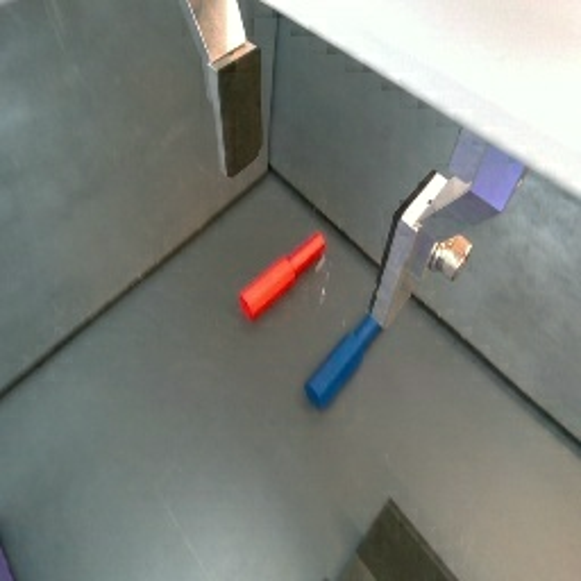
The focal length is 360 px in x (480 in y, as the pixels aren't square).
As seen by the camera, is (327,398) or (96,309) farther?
(96,309)

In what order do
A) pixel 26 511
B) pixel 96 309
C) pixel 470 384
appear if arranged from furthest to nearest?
pixel 96 309 > pixel 470 384 > pixel 26 511

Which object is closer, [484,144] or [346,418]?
[484,144]

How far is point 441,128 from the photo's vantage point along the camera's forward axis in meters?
0.338

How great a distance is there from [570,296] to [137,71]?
0.418 m

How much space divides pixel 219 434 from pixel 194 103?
25.9 cm

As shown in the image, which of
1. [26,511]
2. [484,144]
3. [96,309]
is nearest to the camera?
[484,144]

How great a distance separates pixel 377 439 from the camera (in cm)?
29.3

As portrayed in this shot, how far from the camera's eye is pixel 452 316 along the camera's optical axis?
0.332 m

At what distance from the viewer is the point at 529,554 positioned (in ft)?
0.835

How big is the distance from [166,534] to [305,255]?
22.0cm

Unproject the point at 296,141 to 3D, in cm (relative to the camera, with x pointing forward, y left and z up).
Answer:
(42.1, -1.5, 13.4)

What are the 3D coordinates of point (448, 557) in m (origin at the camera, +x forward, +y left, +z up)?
(0.254, -0.119, -0.143)

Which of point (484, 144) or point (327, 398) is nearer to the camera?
point (484, 144)

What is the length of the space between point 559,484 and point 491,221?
0.554 feet

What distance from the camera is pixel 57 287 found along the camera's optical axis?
322mm

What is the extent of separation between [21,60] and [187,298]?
0.677 feet

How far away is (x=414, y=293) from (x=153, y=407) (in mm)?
256

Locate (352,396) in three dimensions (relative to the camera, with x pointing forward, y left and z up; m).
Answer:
(0.310, -0.061, -0.067)

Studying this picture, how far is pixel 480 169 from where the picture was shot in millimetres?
91

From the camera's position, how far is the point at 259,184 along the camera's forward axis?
434mm

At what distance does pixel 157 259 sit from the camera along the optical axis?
370 millimetres

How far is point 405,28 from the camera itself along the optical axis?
71mm
